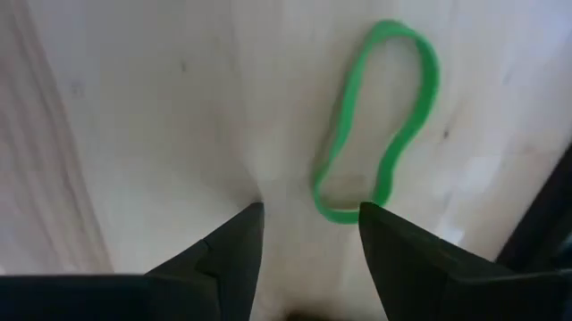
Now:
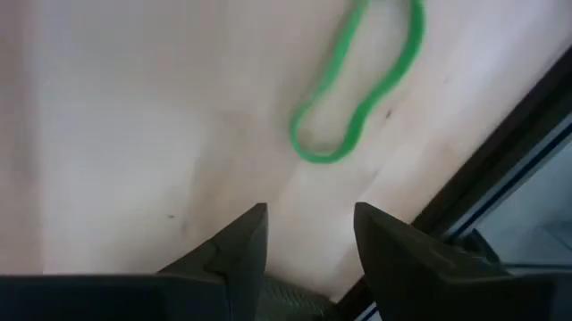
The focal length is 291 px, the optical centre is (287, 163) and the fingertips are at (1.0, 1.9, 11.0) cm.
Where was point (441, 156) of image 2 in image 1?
[525, 158]
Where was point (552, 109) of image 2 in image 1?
out of view
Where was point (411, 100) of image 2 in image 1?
[469, 110]
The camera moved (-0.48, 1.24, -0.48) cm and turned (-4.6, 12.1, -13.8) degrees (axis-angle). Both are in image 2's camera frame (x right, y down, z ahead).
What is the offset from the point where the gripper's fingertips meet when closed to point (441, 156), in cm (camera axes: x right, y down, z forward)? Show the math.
Match in image 1: (525, 158)
Lens distortion: small
Without the rotation = (525, 158) rotated by (4.6, -12.1, 13.8) degrees = (434, 180)
Shift in y = 180 - 156 = 24 px
Pixels from centre = 180 - 163 = 17 px
Depth = (focal length * move down - pixels from centre * move ahead) / shift = (291 * 1.24 - 17 * (-0.48)) / 24 = (360.84 - (-8.16)) / 24 = 369 / 24 = 15.4 cm
Right of the camera = (x - centre x) * depth / focal length = (441 - 287) * 15.4 / 291 = 8.1 cm
Down from the camera = (y - centre y) * depth / focal length = (156 - 163) * 15.4 / 291 = -0.4 cm
Offset = (right, down, depth) - fingertips = (8.1, -0.4, 15.4) - (1.0, 1.9, 11.0) = (7.1, -2.3, 4.4) cm
Would the fingertips close on that exact spot? no
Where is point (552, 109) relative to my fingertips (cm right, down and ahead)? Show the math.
Match in image 1: out of view, so can't triangulate
Depth ~ 12.6 cm
Right of the camera ~ 11.7 cm
Down from the camera ~ -2.4 cm
Offset = (right, down, depth) - fingertips = (11.7, -2.4, 12.6) - (1.0, 1.9, 11.0) = (10.7, -4.3, 1.6) cm
Would the fingertips close on that exact spot? no
